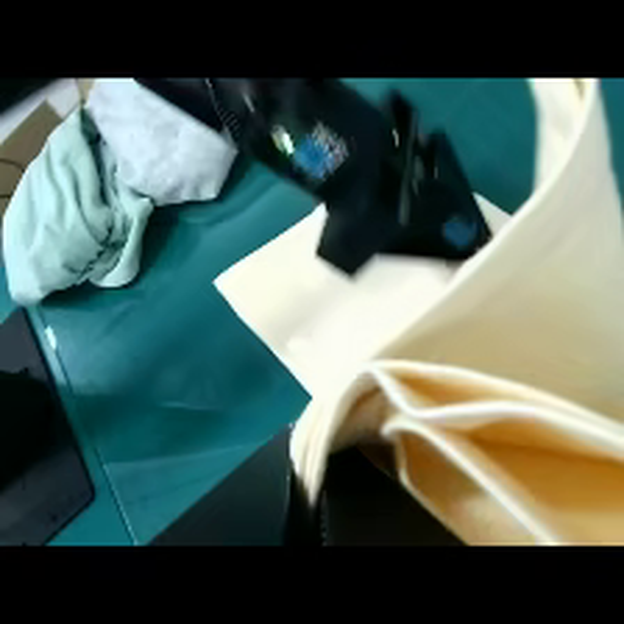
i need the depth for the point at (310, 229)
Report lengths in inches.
approximately 22.5 inches
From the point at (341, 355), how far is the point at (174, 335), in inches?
approximately 7.8 inches
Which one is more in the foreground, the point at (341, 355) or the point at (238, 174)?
the point at (341, 355)
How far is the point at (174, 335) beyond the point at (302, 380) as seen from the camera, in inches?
approximately 4.0 inches
